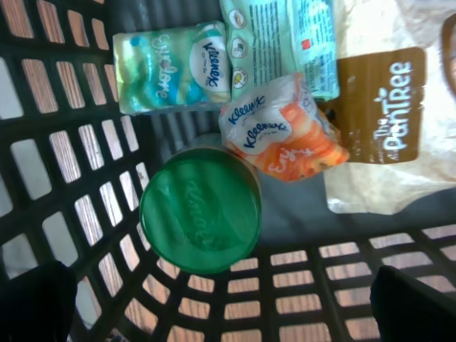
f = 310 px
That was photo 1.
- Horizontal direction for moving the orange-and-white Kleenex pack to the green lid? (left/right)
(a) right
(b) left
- b
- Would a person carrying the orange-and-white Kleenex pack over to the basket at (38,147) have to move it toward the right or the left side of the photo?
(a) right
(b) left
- b
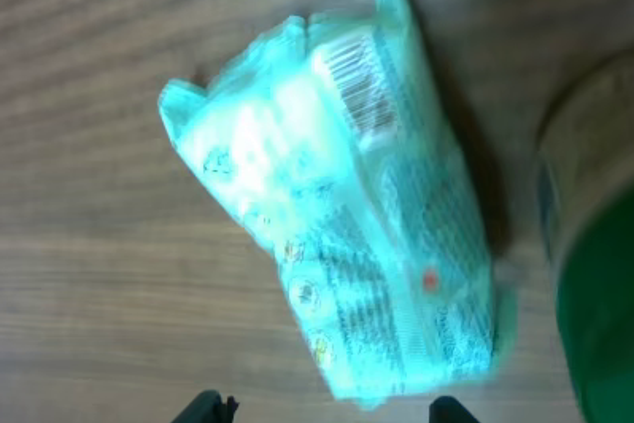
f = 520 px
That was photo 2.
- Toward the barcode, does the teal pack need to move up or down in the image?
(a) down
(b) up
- b
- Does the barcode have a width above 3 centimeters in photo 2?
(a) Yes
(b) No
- b
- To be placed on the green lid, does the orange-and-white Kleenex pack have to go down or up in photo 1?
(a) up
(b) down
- b
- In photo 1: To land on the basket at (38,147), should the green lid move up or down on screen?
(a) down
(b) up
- b
